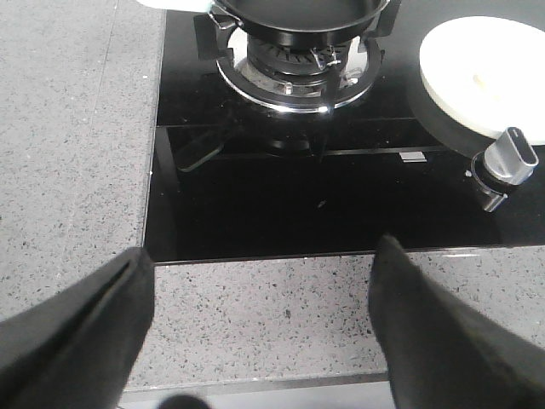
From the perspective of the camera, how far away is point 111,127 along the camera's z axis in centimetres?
40.0

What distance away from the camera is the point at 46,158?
376mm

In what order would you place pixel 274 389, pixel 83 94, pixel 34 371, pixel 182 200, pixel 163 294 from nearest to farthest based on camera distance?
pixel 34 371 < pixel 274 389 < pixel 163 294 < pixel 182 200 < pixel 83 94

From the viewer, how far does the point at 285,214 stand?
1.147 ft

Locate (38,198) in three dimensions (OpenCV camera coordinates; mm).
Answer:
(-196, 11, 352)

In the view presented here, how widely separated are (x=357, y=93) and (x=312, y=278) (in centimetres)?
20.2

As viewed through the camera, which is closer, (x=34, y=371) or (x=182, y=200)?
(x=34, y=371)

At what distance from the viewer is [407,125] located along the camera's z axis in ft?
1.35

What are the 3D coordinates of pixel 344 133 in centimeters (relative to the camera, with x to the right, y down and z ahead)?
(6.9, -5.0, 40.4)

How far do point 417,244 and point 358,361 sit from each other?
4.18 inches

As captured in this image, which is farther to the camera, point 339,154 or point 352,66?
point 352,66

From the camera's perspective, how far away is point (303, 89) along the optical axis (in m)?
0.42

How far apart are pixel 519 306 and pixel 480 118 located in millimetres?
171

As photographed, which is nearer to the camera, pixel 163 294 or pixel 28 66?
pixel 163 294

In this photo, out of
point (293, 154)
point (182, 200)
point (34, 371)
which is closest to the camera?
point (34, 371)

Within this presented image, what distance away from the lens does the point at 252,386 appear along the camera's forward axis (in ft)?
0.90

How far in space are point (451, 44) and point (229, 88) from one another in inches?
10.00

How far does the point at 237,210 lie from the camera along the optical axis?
0.35 meters

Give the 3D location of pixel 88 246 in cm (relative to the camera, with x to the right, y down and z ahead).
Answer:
(-14.4, 4.8, 32.9)

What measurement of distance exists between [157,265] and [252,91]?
194mm

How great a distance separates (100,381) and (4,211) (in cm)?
32.0

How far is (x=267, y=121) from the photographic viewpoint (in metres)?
0.41

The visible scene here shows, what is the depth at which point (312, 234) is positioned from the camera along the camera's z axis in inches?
13.36
